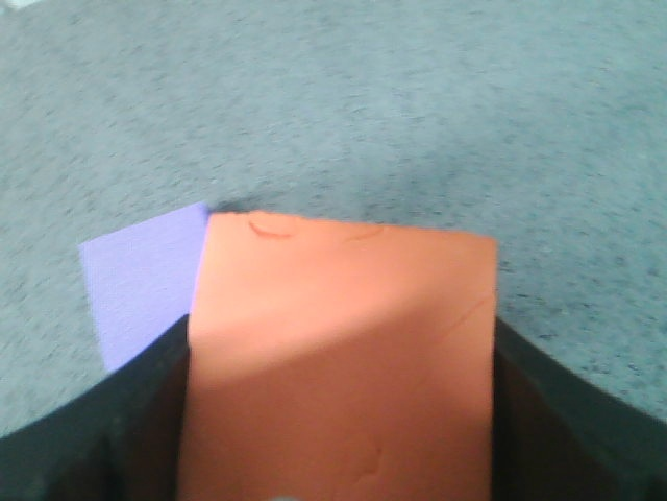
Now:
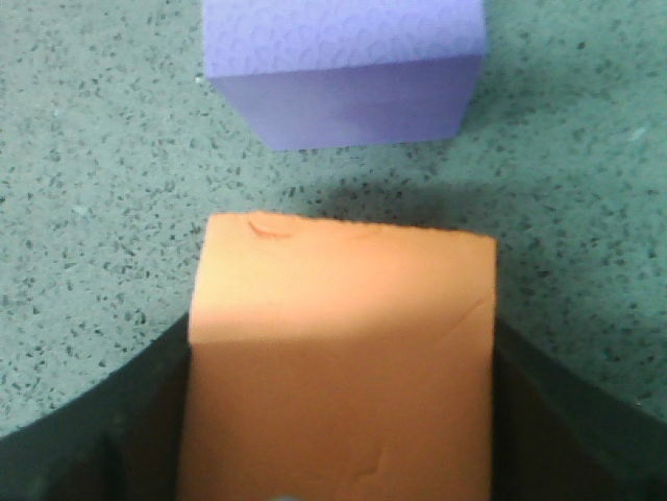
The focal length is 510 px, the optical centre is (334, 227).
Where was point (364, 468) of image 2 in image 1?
moved
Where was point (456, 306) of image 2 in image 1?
moved
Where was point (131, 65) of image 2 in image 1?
[67, 342]
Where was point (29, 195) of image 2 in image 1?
hidden
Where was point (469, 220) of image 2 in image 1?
hidden
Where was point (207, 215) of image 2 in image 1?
hidden
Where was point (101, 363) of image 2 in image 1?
out of view
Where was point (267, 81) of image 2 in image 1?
hidden
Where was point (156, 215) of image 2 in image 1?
hidden
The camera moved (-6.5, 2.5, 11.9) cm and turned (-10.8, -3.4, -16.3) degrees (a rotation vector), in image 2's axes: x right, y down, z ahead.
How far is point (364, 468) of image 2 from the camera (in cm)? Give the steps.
In image 1: it moved, so can't triangulate
Estimated depth: about 9.0 cm
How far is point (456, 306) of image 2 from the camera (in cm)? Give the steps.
In image 1: it moved, so can't triangulate
Estimated depth: about 9.7 cm
